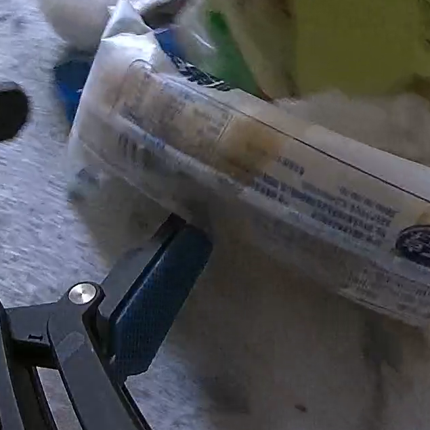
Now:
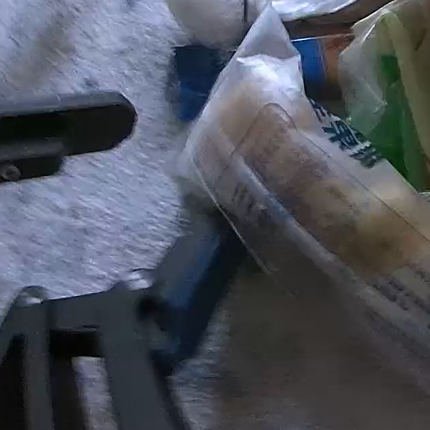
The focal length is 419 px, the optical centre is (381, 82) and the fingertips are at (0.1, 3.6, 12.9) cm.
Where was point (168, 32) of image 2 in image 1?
[51, 42]
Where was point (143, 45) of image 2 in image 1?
[31, 57]
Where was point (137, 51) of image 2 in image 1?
[27, 63]
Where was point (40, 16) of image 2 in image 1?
out of view
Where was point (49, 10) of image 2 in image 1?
out of view
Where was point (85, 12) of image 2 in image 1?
out of view
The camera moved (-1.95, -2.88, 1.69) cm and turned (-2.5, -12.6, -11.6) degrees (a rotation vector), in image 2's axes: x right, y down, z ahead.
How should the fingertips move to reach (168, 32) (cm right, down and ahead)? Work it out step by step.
In image 1: (51, 42)
Lens distortion: too large to triangulate
Depth by eye ≈ 14.4 cm
Right of the camera ≈ -8.1 cm
Down from the camera ≈ -1.9 cm
From the fingertips = (right, down, depth) − fingertips = (-8.1, -1.9, 14.4) − (0.1, 3.6, 12.9) = (-8.2, -5.5, 1.5) cm
Between the fingers? no
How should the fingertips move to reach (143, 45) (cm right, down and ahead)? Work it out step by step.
In image 1: (31, 57)
Lens distortion: too large to triangulate
Depth by eye ≈ 13.9 cm
Right of the camera ≈ -9.0 cm
Down from the camera ≈ -1.4 cm
From the fingertips = (right, down, depth) − fingertips = (-9.0, -1.4, 13.9) − (0.1, 3.6, 12.9) = (-9.1, -5.0, 1.0) cm
Between the fingers? no
